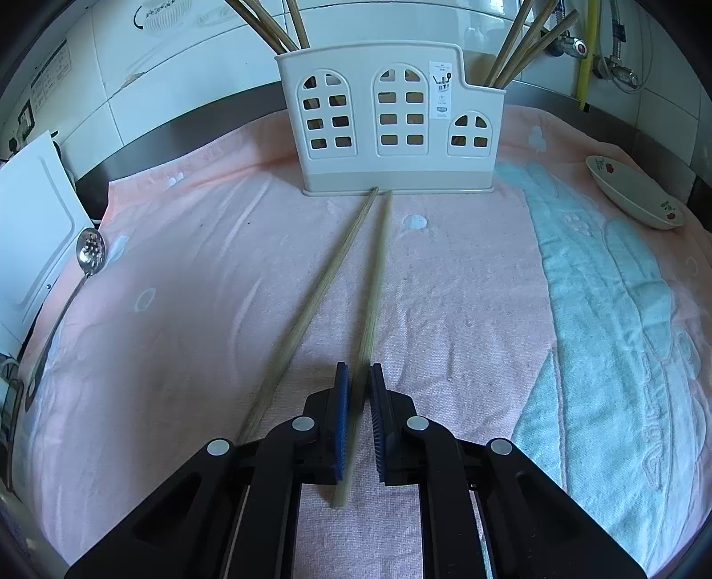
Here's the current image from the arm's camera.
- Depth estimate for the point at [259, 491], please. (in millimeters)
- I'd estimate 51 millimeters.
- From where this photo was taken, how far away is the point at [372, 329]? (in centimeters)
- Somewhere near 15 centimeters.
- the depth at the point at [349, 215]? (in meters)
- I'd say 0.22 meters.
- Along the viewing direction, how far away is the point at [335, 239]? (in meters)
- Looks like 0.20 meters.
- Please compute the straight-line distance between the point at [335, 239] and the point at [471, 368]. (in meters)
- About 0.13 meters.
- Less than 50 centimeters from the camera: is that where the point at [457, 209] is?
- Yes.
